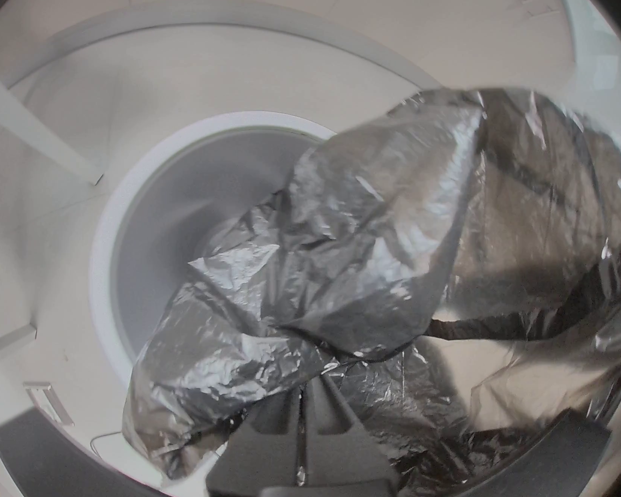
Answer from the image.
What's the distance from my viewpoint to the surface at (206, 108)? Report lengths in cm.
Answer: ~29.9 centimetres
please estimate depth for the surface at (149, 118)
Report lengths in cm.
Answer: ~24.9 centimetres
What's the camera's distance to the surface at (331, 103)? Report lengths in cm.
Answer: ~43.4 centimetres
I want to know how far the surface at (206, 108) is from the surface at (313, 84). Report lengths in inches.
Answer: ~10.9 inches
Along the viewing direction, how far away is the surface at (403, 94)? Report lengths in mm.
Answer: ~596 millimetres
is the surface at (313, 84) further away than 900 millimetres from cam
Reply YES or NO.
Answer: NO
